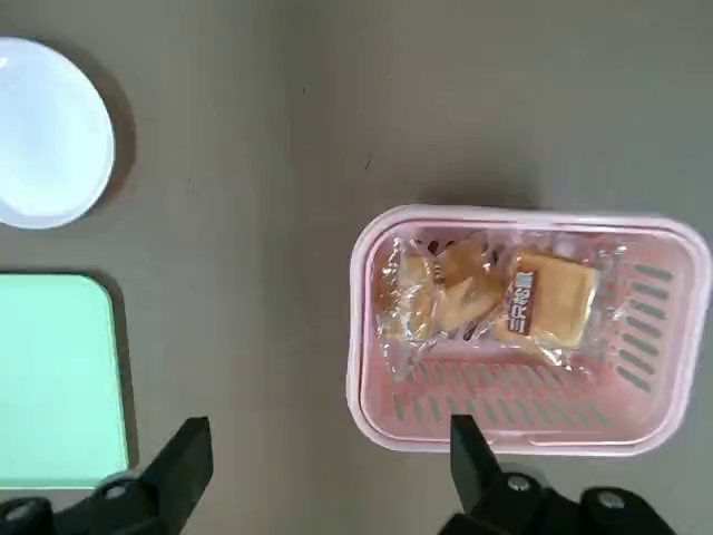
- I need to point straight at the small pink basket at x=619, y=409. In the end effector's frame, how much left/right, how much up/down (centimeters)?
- 24.7 centimeters to the right and 10.0 centimeters down.
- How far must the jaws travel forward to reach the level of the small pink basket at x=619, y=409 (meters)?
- About 0.226 meters.
